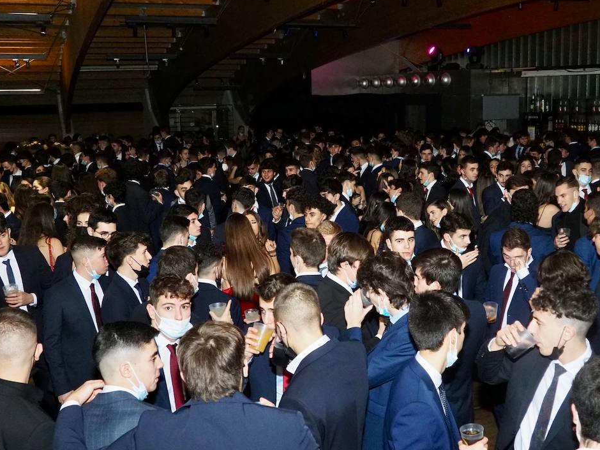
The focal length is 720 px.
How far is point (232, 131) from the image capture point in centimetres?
2388

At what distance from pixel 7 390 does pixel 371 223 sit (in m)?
4.02

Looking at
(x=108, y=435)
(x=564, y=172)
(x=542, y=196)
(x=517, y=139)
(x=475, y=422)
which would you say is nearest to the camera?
(x=108, y=435)

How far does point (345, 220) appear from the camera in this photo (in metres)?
6.70

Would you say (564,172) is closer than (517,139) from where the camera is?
Yes

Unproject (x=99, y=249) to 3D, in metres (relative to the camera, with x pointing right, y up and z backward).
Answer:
(-1.23, -0.15, -4.56)

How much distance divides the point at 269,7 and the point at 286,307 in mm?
11167

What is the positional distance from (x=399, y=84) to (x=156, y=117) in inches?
285

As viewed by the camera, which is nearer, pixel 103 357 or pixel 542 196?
pixel 103 357

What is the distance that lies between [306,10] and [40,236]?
7.50 metres

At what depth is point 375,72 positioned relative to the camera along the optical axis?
24.2 meters

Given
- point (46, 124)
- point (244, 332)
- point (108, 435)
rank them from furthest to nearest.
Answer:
point (46, 124)
point (244, 332)
point (108, 435)

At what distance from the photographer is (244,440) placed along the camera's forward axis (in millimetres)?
2320

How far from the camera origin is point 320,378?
281cm

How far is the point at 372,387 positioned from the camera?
10.7 feet

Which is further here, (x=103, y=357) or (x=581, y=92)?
(x=581, y=92)

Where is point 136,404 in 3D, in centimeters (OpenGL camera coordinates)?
(-60, -66, -269)

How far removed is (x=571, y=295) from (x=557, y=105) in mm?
16230

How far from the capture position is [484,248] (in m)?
6.19

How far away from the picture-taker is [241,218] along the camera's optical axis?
521 centimetres

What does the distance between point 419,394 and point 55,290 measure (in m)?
2.57

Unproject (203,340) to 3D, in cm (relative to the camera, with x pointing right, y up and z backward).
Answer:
(-33, -40, -253)

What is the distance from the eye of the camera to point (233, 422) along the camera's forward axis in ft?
7.67
